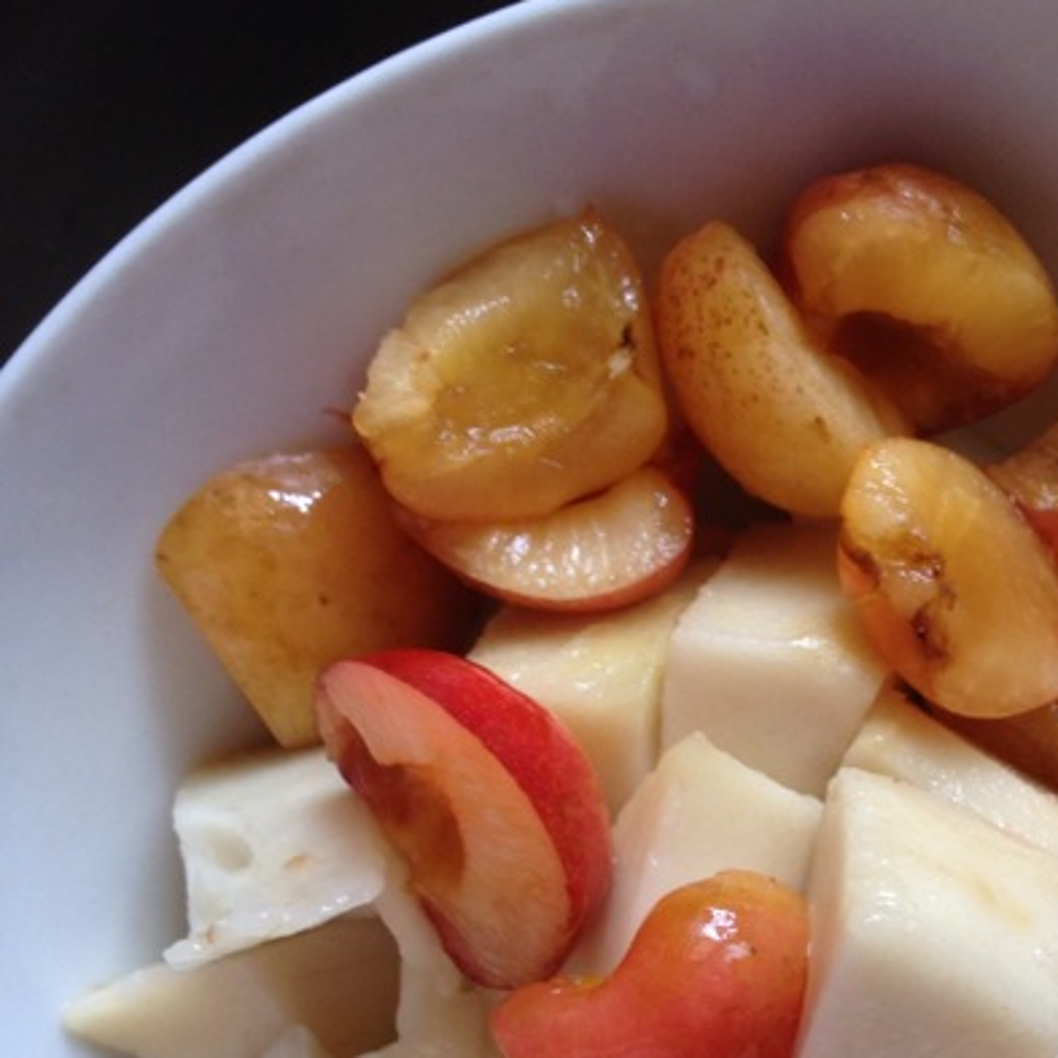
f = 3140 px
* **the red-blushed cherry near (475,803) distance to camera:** 22.4 cm.
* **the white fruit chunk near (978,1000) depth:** 22.0 cm.
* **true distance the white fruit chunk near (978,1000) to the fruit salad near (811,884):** 1.7 cm.
